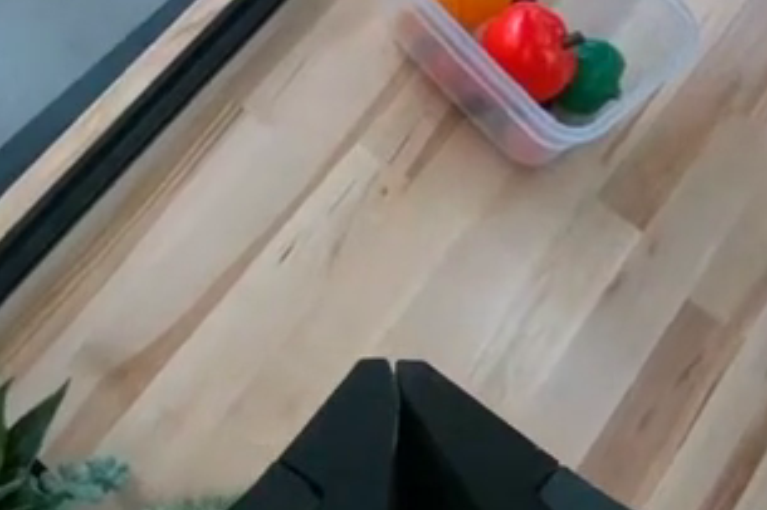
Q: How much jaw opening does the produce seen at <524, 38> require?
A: ~5.7cm
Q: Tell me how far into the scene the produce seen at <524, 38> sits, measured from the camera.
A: ~46.8cm
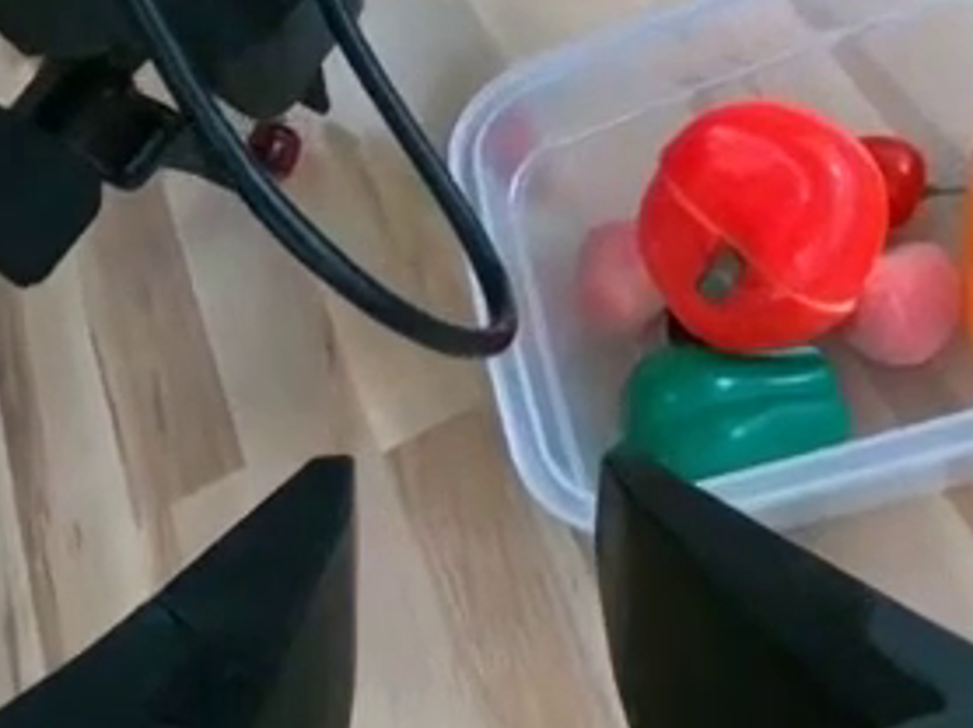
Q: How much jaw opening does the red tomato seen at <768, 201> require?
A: ~5.3cm
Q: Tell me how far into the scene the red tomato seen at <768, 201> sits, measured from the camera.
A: ~26.1cm
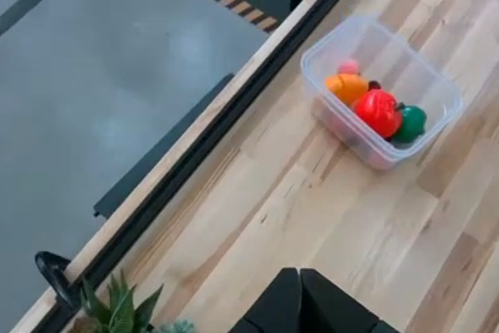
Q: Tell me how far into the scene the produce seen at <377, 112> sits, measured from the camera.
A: ~47.9cm
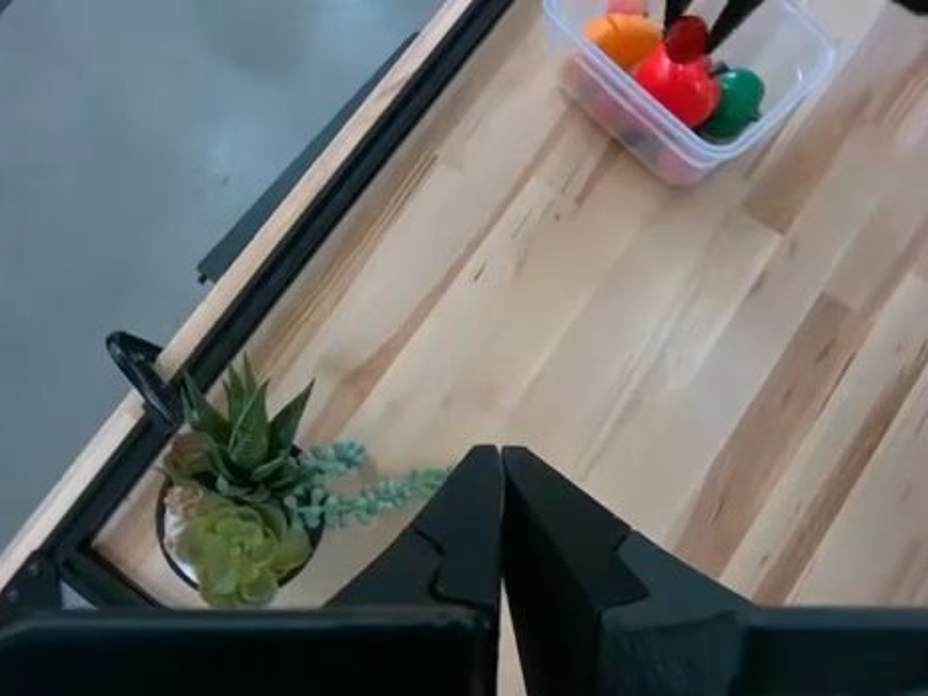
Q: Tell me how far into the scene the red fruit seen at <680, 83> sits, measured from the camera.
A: ~43.6cm
